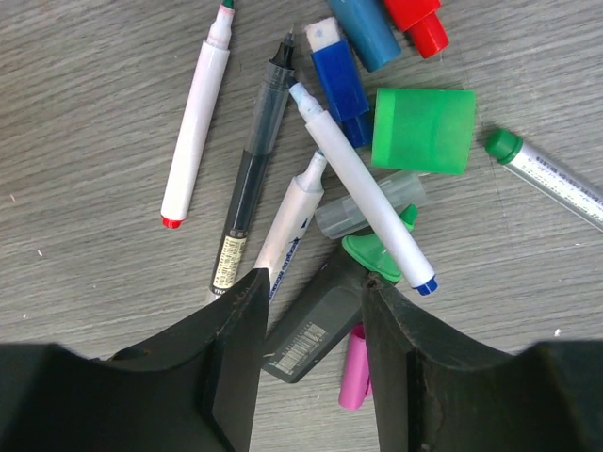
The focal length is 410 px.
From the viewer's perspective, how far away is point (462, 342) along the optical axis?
0.081 m

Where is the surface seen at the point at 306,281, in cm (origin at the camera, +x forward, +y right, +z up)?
(17.3, 0.2, -2.3)

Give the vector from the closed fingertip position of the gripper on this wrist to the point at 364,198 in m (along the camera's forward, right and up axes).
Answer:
(-0.014, 0.017, 0.029)

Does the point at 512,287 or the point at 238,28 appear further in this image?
the point at 512,287

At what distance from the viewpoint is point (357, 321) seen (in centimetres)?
16.5

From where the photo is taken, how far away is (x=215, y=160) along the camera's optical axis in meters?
0.157

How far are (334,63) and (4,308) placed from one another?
0.202 meters

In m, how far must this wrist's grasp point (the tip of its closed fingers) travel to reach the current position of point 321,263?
0.020

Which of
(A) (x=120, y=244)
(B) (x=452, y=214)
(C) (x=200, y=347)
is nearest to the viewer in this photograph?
(C) (x=200, y=347)

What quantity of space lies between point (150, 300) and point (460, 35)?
0.547ft

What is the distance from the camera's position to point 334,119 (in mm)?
138

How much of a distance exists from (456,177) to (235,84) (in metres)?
0.085

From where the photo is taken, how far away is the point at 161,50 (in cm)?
14.4

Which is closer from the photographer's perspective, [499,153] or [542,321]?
[499,153]

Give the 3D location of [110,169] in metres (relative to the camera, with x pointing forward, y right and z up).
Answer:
(0.166, -0.076, 0.023)

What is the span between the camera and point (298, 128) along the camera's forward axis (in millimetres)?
147

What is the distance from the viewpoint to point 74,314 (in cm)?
20.4

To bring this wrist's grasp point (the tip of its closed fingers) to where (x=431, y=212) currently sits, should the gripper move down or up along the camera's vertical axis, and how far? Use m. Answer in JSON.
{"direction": "up", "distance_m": 0.025}

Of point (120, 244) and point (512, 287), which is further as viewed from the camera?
point (120, 244)

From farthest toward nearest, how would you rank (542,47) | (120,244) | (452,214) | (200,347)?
(120,244) → (452,214) → (542,47) → (200,347)

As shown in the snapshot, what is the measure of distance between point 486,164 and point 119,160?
139mm

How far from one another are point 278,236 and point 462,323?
87 mm

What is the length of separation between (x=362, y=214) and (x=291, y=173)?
3.1 cm

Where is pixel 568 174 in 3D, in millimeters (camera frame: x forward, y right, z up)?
(130, 89, 17)

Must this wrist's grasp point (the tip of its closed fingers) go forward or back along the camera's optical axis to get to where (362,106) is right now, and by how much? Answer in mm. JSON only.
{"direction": "back", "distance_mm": 21}

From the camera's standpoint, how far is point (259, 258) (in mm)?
165

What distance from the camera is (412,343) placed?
8.0cm
